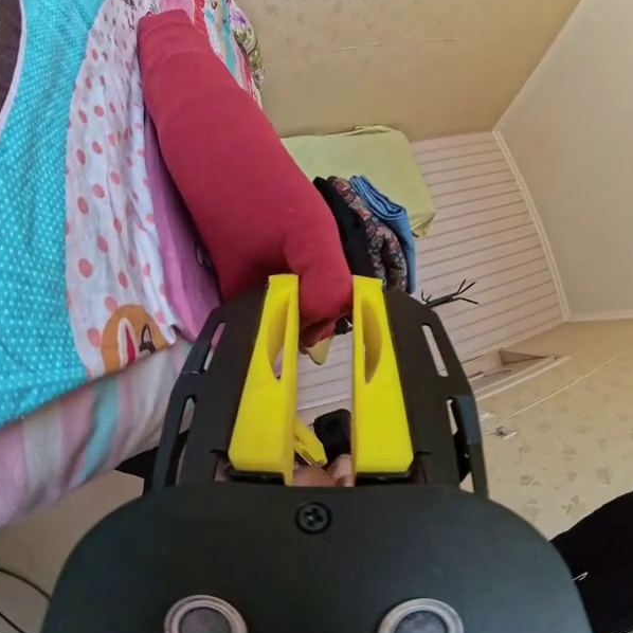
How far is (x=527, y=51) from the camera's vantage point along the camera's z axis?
1.47 metres

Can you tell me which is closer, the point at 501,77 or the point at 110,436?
the point at 110,436

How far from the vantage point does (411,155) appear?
2.51 meters

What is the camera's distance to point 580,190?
1942 mm

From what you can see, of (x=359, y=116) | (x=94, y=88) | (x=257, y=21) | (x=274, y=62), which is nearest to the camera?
(x=94, y=88)

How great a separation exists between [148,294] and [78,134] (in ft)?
0.47

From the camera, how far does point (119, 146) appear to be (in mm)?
208

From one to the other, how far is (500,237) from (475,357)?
1.32 meters

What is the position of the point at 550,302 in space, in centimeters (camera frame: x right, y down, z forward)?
(269.7, -10.8, 281.3)

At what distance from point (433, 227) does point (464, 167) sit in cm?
82.2

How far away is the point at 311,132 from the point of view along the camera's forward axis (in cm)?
235.5

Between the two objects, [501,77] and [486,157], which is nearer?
[501,77]

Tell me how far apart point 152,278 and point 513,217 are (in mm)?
3597

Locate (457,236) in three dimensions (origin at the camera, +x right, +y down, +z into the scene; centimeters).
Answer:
(147.0, -81.2, 282.5)

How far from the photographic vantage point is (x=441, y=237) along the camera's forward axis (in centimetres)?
283.9

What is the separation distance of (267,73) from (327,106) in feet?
2.11

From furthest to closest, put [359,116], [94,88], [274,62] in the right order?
1. [359,116]
2. [274,62]
3. [94,88]

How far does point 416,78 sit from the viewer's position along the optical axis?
1.86 meters

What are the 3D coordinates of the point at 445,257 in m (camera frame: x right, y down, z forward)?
(1.316, -0.586, 2.849)

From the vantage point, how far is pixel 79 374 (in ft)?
0.44

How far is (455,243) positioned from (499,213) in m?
0.67

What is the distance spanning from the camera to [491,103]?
2212 mm
